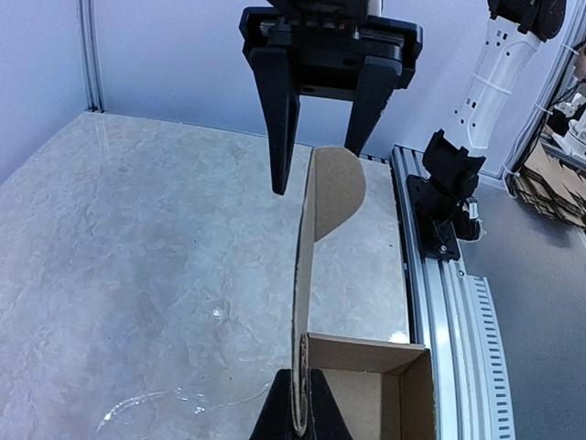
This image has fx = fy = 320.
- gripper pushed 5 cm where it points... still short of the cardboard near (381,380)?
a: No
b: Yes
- b
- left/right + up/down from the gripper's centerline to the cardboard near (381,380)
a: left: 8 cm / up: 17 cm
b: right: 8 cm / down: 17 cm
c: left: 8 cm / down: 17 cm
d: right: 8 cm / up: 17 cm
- b
